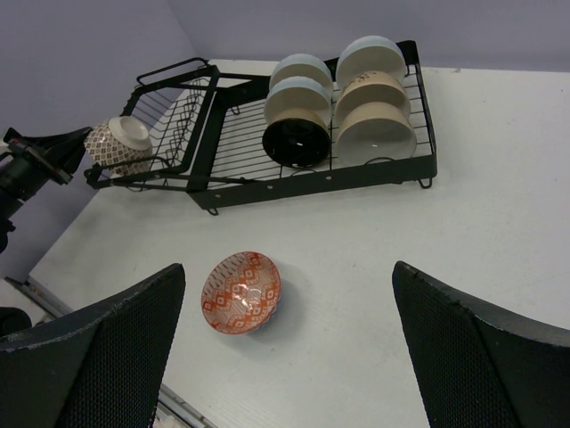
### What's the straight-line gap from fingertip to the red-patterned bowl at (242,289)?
The red-patterned bowl at (242,289) sits 383 mm from the gripper's fingertips.

